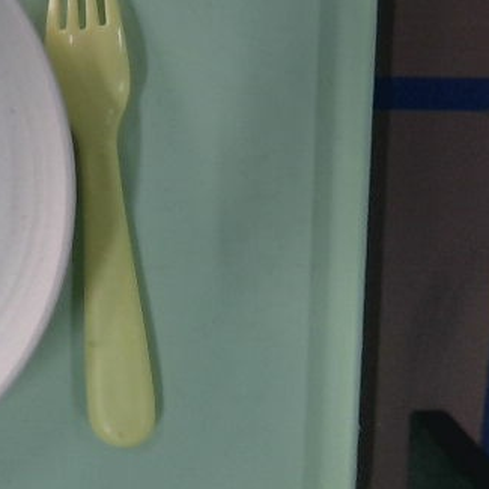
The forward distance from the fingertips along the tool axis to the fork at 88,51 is 6.1 cm.
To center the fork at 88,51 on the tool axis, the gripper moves 2.9 cm left and 9.1 cm up.
